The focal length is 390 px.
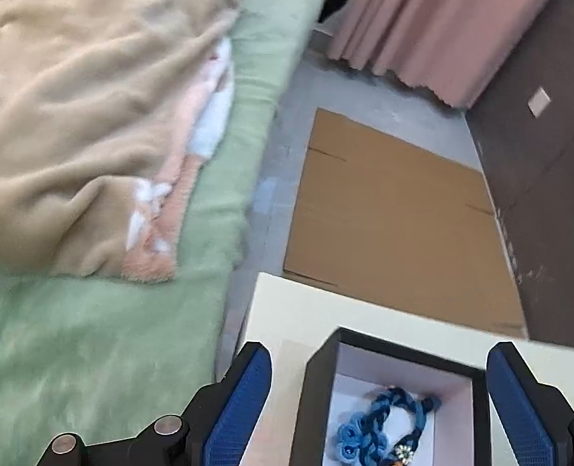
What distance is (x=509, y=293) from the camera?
0.955 metres

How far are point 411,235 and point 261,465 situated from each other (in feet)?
2.910

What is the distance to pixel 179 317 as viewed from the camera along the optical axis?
0.245 metres

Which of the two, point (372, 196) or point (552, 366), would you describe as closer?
point (552, 366)

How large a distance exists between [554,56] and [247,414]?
1.476 metres

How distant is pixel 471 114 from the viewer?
1.520 metres

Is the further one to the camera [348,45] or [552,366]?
[348,45]

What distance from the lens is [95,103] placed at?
263 millimetres

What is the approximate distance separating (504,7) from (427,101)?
55.9 cm

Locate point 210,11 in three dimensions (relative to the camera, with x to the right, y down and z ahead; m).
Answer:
(-0.109, -0.270, 0.420)

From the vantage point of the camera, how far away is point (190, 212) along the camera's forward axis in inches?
11.79

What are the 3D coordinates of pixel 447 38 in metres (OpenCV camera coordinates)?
(0.589, -0.777, 1.292)

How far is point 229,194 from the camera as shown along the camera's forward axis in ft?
1.083

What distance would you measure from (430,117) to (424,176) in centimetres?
43.4

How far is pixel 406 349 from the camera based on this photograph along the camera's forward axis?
208 millimetres

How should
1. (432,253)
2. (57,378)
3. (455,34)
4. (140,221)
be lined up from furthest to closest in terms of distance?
(455,34)
(432,253)
(140,221)
(57,378)

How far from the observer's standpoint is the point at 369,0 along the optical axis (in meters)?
1.216
